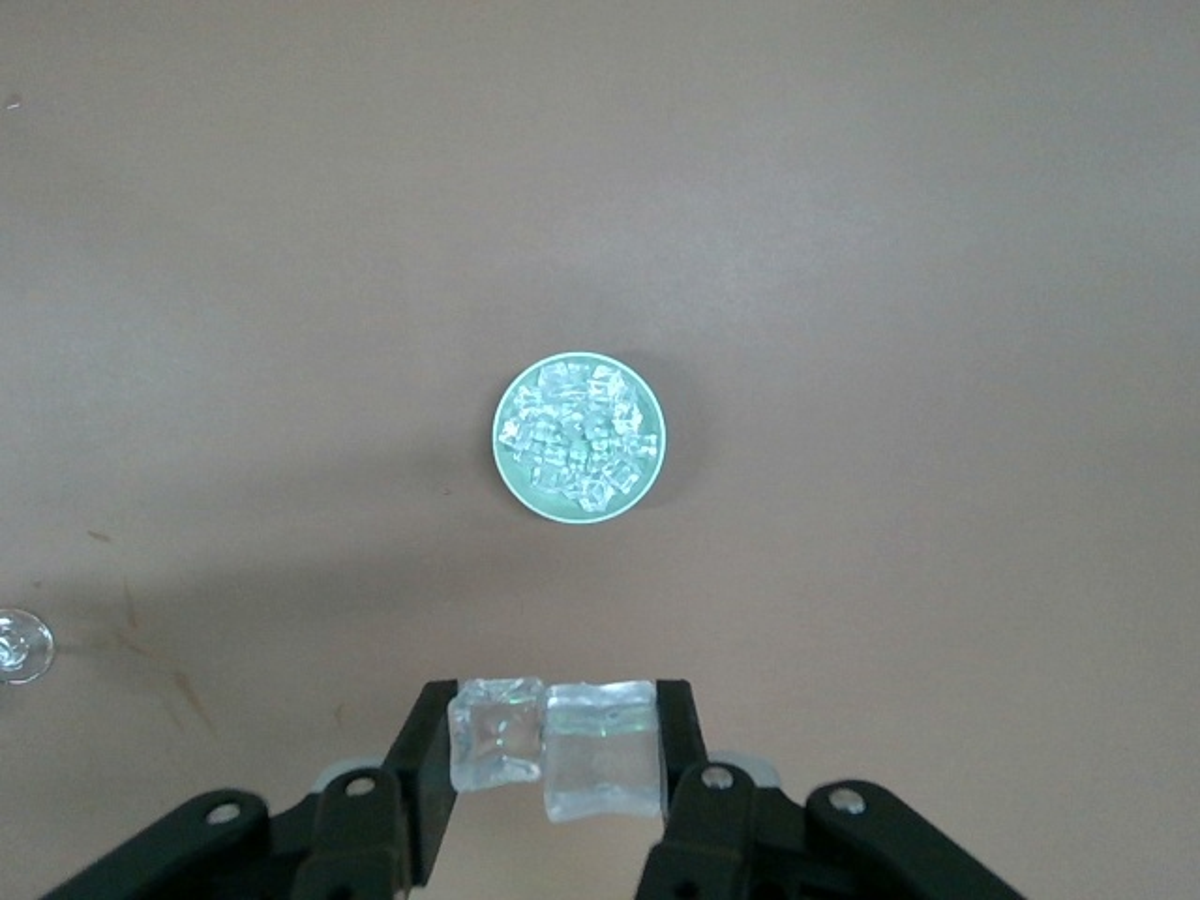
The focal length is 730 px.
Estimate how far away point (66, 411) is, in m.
0.613
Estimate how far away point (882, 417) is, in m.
0.612
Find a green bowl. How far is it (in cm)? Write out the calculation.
Location: (555, 507)
Endpoints: (518, 377), (640, 499)
Size in pixels = √((640 - 518)² + (499 - 377)²) = 173 px
True size ≈ 13.4 cm
Distance = focal length × true size / size in pixels = 730 × 13.4 / 173 = 56.5 cm
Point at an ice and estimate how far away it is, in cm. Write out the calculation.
Location: (602, 764)
Endpoints: (598, 687), (604, 812)
Size in pixels = √((604 - 598)² + (812 - 687)²) = 125 px
True size ≈ 2.3 cm
Distance = focal length × true size / size in pixels = 730 × 2.3 / 125 = 13.4 cm
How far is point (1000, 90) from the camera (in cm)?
57.2
